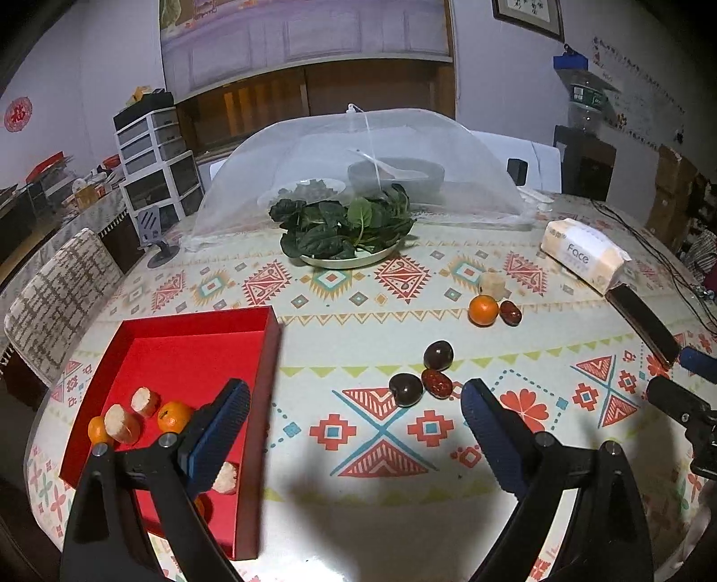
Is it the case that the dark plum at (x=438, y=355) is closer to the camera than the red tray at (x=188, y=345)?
Yes

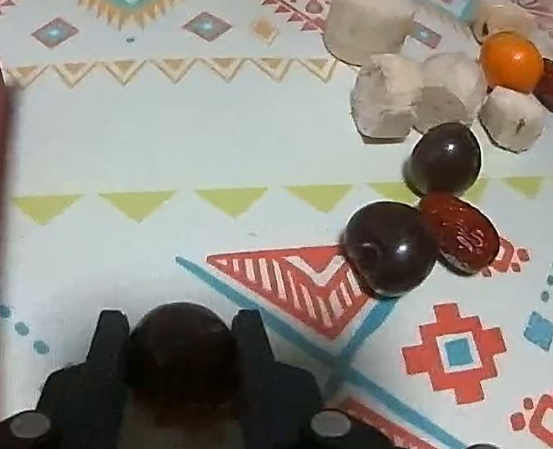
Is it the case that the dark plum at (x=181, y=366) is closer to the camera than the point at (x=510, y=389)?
Yes

